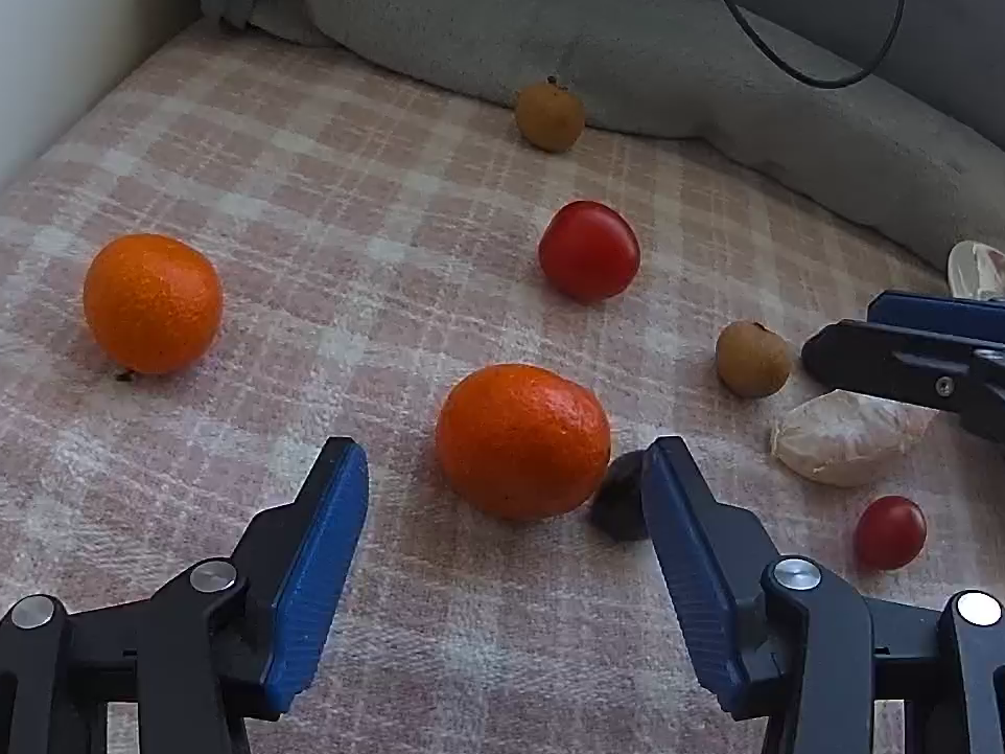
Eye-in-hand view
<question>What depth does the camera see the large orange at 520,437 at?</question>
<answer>The camera is 134 millimetres from the large orange at 520,437.</answer>
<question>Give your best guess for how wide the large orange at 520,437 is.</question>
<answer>Close to 39 millimetres.</answer>
